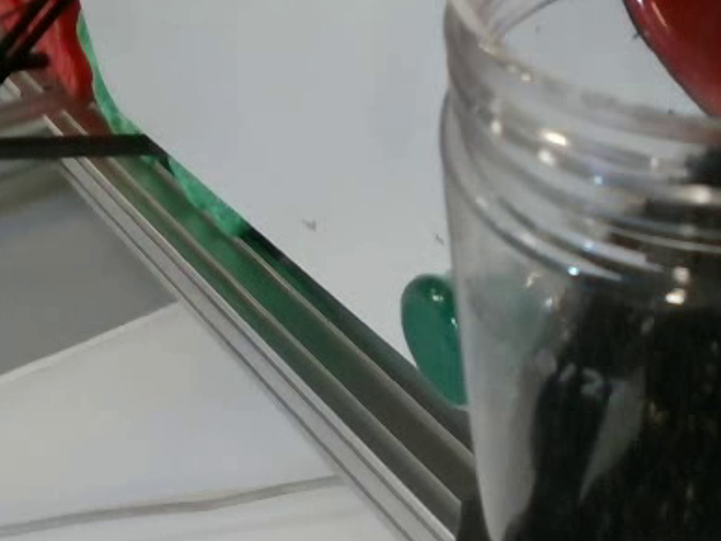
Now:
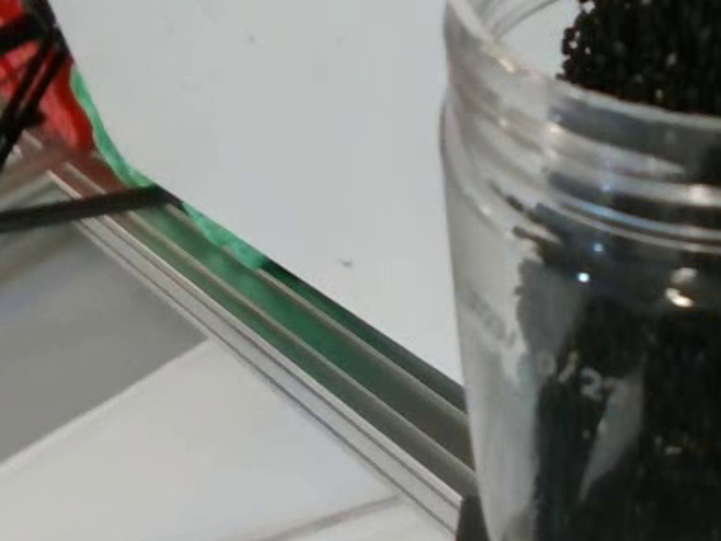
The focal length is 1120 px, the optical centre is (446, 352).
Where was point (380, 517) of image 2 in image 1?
[319, 496]
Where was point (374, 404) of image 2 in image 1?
[329, 381]
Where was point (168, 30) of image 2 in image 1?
out of view
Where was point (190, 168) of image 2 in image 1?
[177, 118]
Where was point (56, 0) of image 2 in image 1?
out of view
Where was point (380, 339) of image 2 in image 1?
[345, 319]
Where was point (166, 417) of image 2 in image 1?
[122, 370]
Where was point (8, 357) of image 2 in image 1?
out of view
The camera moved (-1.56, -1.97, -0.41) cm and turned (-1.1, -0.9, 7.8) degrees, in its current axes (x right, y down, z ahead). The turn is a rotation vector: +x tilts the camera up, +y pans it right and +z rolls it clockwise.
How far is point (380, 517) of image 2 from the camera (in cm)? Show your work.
In image 1: (319, 496)
Lens distortion: small
With the camera's turn undone = (319, 496) rotated by (1.1, 0.9, -7.8) degrees = (356, 489)
Disparity in y = 489 - 517 = -28 px
Pixels from centre = 489 - 352 = 137 px
Depth = (focal length * move down - pixels from centre * move ahead) / disparity = (1120 * (-1.97) - 137 * (-0.41)) / (-28) = (-2206.4 - (-56.17)) / (-28) = -2150.23 / (-28) = 76.8 cm
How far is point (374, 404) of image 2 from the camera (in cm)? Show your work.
In image 1: (329, 381)
Lens distortion: small
With the camera's turn undone = (329, 381) rotated by (1.1, 0.9, -7.8) degrees = (350, 374)
Disparity in y = 374 - 404 = -30 px
Pixels from centre = 374 - 352 = 22 px
Depth = (focal length * move down - pixels from centre * move ahead) / disparity = (1120 * (-1.97) - 22 * (-0.41)) / (-30) = (-2206.4 - (-9.02)) / (-30) = -2197.38 / (-30) = 73.2 cm
